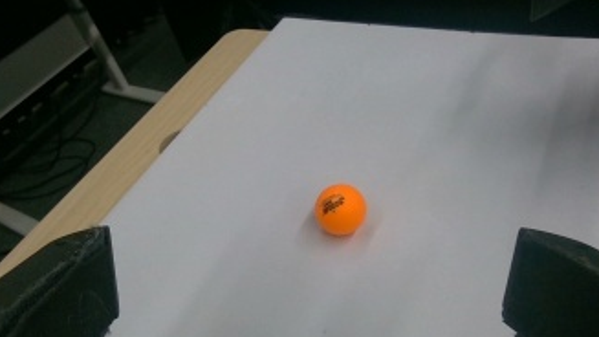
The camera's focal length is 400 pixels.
> Tell me the width of the ball in the real world.
~3.8 cm.
> Depth of the ball from the viewer?
~29.9 cm.
